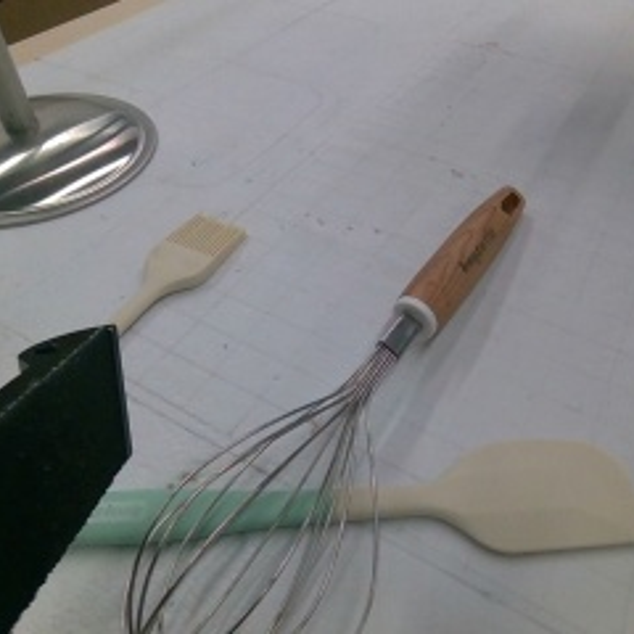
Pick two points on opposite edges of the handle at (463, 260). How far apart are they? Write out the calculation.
Actual size ≈ 2.2 cm
Edge pixels: (442, 244), (482, 274)
Size in pixels = sqrt((482 - 442)^2 + (274 - 244)^2) = 50 px
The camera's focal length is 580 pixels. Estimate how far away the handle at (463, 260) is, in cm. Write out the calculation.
Distance = focal length * actual size / size in pixels = 580 * 2.2 / 50 = 25.5 cm
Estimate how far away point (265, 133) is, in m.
0.367
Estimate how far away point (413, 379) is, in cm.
23.5
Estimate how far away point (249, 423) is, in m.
0.219
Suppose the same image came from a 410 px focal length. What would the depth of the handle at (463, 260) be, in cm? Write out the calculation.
Distance = focal length * actual size / size in pixels = 410 * 2.2 / 50 = 18.0 cm
